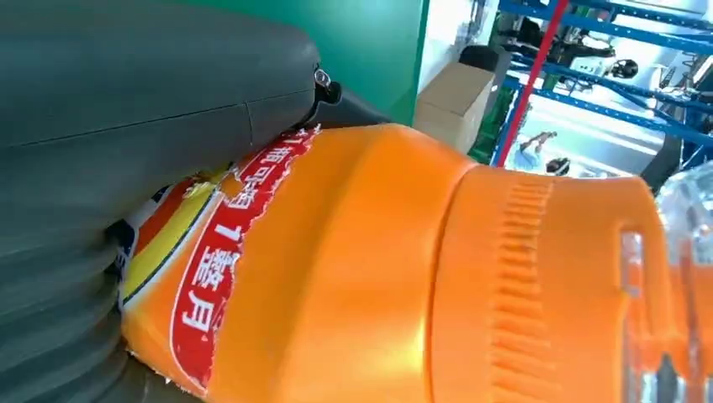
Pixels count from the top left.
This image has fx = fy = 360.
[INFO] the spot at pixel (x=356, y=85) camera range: 22.1 inches
